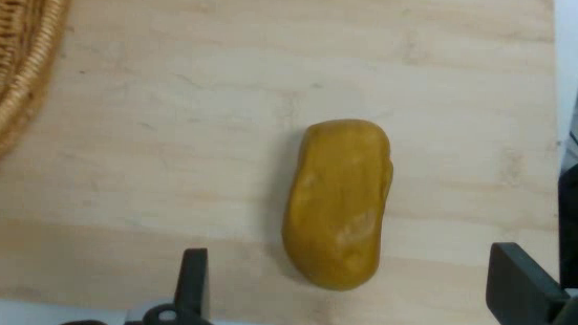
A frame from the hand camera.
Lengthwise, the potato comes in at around 3.6 inches.
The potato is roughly 2.0 inches across.
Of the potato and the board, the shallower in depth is the potato.
